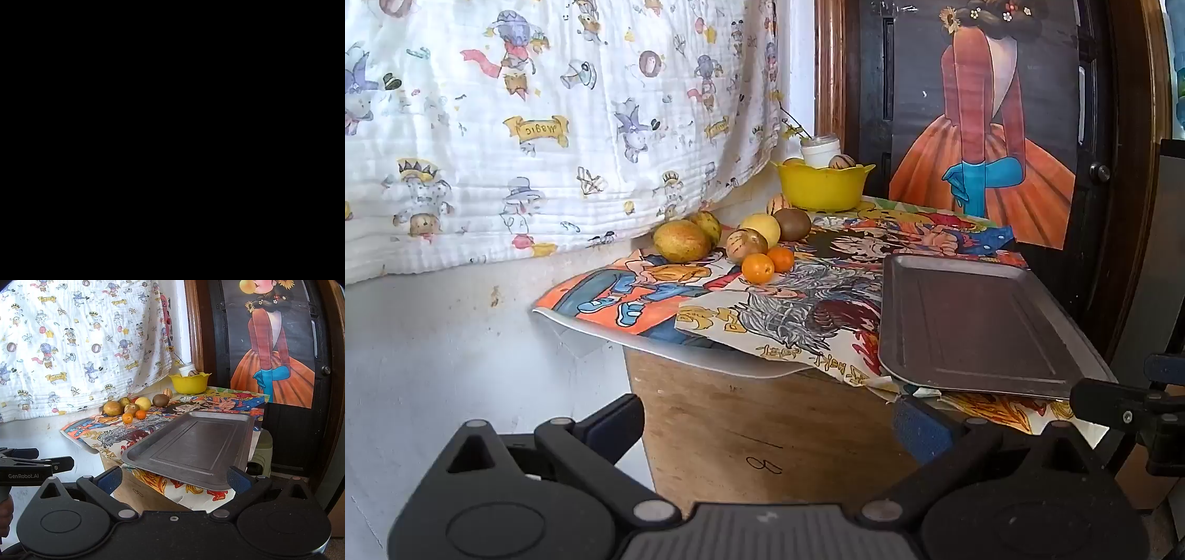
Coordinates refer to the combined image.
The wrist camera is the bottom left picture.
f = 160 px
> how far apart the tray located at <194, 446> and pixel <310, 449>
Reply in plain English.
Best guess: 42.6 inches.
> Which sits closer to the camera, the tray located at <194, 446> or pixel <313, 427>, in this frame? Reply in plain English.
It looks like the tray located at <194, 446> is nearer.
> Where along the depth axis is pixel <99, 438>, counting from the camera? Reply in plain English.
The camera is 13.2 inches from pixel <99, 438>.
> Pixel <46, 434> vs pixel <205, 336>, which is nearer the lens? Reply in plain English.
It's pixel <46, 434>.
